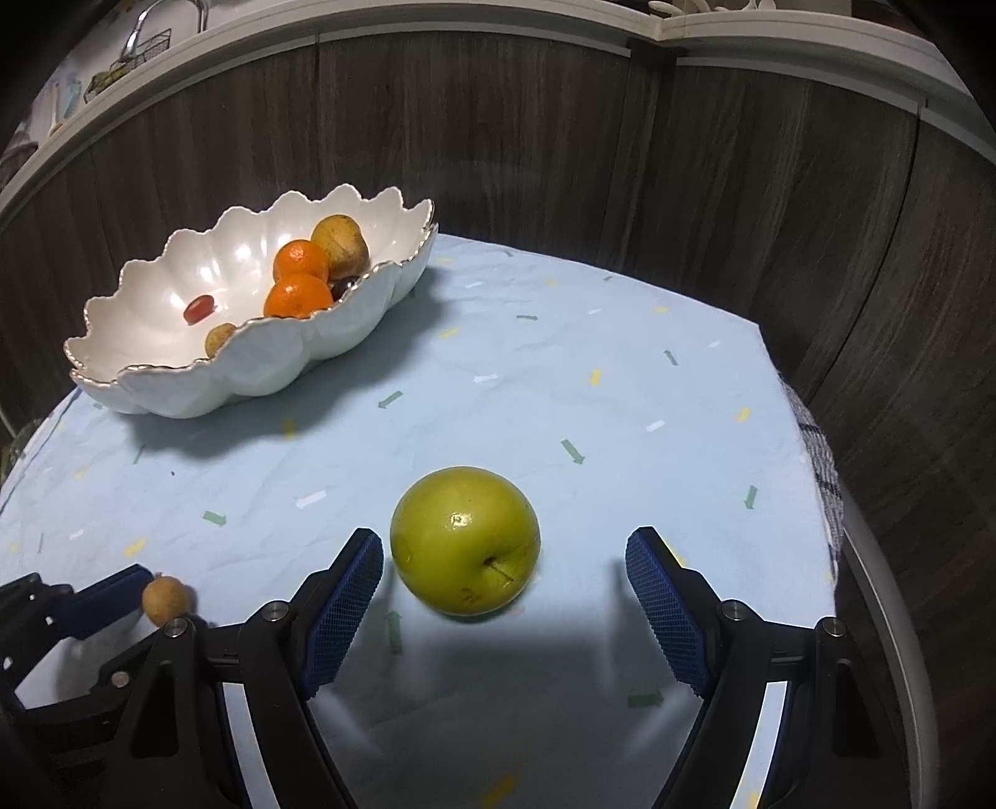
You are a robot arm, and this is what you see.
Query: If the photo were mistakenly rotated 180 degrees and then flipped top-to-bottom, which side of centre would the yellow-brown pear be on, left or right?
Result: right
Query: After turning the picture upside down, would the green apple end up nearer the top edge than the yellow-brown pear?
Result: yes
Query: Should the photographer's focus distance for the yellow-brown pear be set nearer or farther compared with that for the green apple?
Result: farther
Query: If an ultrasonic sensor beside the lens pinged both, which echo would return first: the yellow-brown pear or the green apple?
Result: the green apple
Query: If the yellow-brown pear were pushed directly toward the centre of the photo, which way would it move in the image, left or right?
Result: right
